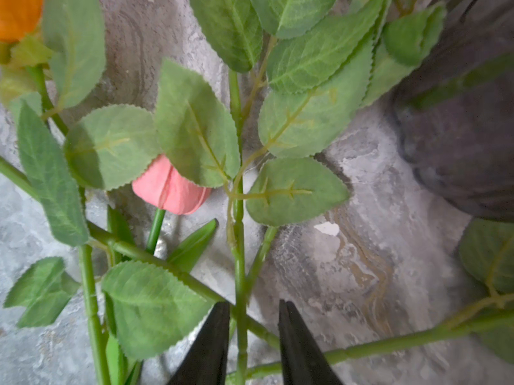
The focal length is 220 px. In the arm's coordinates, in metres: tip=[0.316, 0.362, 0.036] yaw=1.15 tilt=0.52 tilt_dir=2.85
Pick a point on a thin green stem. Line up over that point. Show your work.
Thin green stem: pixel (376, 346)
Where the gripper would land: (260, 290)
Error right in the picture: about 0.060 m
Error up in the picture: about -0.024 m
Picture right, in the arm's axes = (cos(yaw), sin(yaw)) = (cos(1.15), sin(1.15)) = (0.408, 0.913)
Picture up, in the arm's axes = (-sin(yaw), cos(yaw)) = (-0.913, 0.408)
Move = error right * picture right + error up * picture up = 0.060 * (0.408, 0.913) + (-0.024) * (-0.913, 0.408) = (0.046, 0.045) m
New position = tip + move = (0.316, 0.362) + (0.046, 0.045) = (0.362, 0.407) m
Length of the move = sqrt(0.046^2 + 0.045^2) = 0.064 m
Lined up before the move (within 0.02 m)? 0.064 >= 0.02, so no
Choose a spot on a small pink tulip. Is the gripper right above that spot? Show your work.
Small pink tulip: pixel (162, 187)
Where the gripper would land: (260, 290)
Error right in the picture: about -0.040 m
Error up in the picture: about 0.050 m
Picture right, in the arm's axes = (cos(yaw), sin(yaw)) = (cos(1.15), sin(1.15)) = (0.408, 0.913)
Picture up, in the arm's axes = (-sin(yaw), cos(yaw)) = (-0.913, 0.408)
Move = error right * picture right + error up * picture up = -0.040 * (0.408, 0.913) + 0.050 * (-0.913, 0.408) = (-0.062, -0.016) m
New position = tip + move = (0.316, 0.362) + (-0.062, -0.016) = (0.254, 0.346) m
Length of the move = sqrt((-0.062)^2 + (-0.016)^2) = 0.064 m
Lined up (within 0.02 m)? 0.064 >= 0.02, so no
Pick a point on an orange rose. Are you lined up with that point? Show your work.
Orange rose: pixel (5, 20)
Where the gripper would land: (260, 290)
Error right in the picture: about -0.107 m
Error up in the picture: about 0.116 m
Picture right, in the arm's axes = (cos(yaw), sin(yaw)) = (cos(1.15), sin(1.15)) = (0.408, 0.913)
Picture up, in the arm's axes = (-sin(yaw), cos(yaw)) = (-0.913, 0.408)
Move = error right * picture right + error up * picture up = -0.107 * (0.408, 0.913) + 0.116 * (-0.913, 0.408) = (-0.150, -0.050) m
New position = tip + move = (0.316, 0.362) + (-0.150, -0.050) = (0.166, 0.312) m
Length of the move = sqrt((-0.150)^2 + (-0.050)^2) = 0.158 m
Lined up (within 0.02 m)? 0.158 >= 0.02, so no
